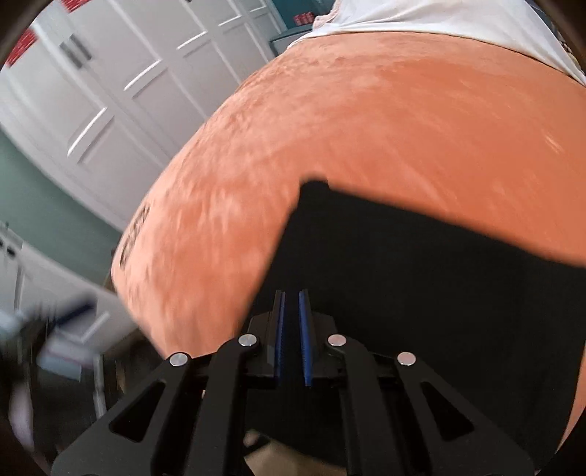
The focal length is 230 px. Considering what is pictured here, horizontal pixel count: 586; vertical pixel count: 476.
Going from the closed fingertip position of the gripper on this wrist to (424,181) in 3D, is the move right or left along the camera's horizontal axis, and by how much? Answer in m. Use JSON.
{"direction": "right", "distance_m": 0.149}

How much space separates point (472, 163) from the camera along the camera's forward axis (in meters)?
0.198

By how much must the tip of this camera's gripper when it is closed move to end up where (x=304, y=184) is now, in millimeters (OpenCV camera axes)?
(15, -106, 150)

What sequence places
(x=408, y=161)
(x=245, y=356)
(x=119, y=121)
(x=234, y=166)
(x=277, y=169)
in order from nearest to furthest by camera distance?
(x=245, y=356), (x=408, y=161), (x=277, y=169), (x=234, y=166), (x=119, y=121)

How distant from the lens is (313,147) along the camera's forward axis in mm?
320

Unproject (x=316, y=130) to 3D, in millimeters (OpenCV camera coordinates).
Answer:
(42, -182, 341)

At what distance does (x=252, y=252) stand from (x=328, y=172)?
5.52 inches

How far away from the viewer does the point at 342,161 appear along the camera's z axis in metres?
0.280

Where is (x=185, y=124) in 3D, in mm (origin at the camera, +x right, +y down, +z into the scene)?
(-583, -635, 1029)

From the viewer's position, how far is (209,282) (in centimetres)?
26.9

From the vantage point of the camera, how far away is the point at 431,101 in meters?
0.274

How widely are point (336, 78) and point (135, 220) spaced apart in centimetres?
59.9

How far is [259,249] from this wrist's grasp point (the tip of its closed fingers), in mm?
140

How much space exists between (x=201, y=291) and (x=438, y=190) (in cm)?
30.7

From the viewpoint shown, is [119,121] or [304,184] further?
[119,121]

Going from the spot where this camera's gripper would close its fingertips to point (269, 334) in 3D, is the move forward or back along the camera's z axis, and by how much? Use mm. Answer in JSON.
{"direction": "back", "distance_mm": 42}

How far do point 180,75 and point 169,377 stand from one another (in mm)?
1372

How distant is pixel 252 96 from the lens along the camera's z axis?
0.545 metres

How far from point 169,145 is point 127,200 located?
365mm

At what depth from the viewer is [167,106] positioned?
900 millimetres

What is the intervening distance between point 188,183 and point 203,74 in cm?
106.4

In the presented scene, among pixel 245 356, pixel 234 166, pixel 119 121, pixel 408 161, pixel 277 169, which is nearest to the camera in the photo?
pixel 245 356

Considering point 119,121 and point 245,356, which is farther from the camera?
point 119,121

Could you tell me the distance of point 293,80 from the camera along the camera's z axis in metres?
0.498

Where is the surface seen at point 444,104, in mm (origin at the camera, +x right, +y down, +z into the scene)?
(257, -226, 260)

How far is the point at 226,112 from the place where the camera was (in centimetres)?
55.7

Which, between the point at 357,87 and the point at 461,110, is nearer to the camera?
the point at 461,110
